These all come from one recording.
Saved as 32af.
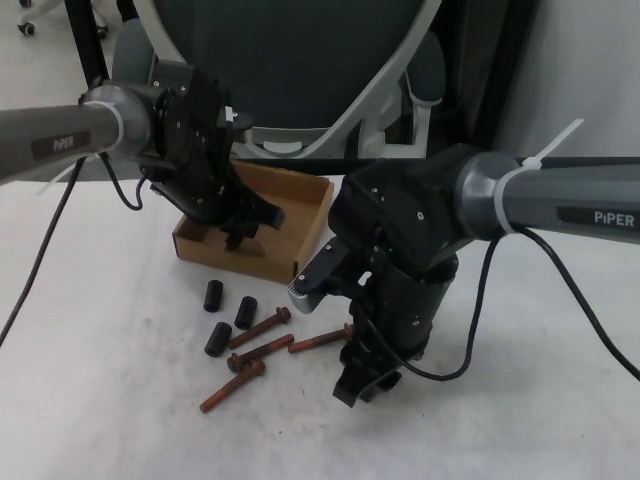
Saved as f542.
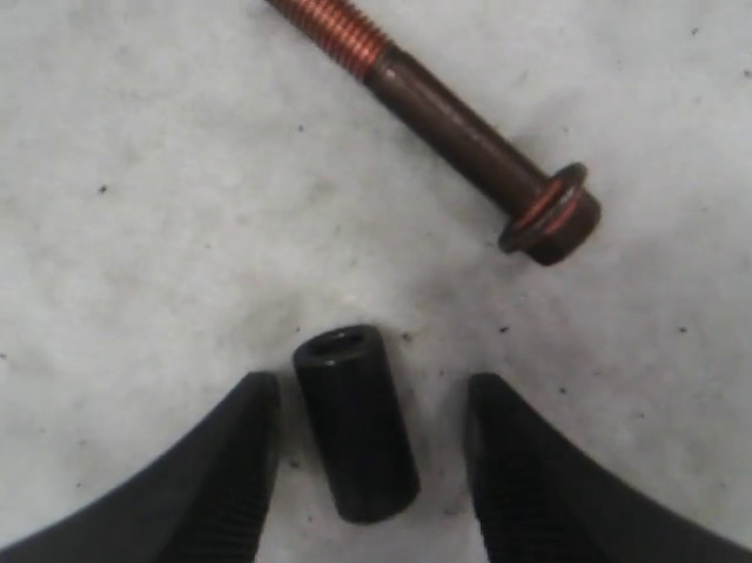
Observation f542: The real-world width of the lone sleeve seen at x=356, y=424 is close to 18 millimeters.
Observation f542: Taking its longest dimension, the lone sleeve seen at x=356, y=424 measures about 38 millimeters.
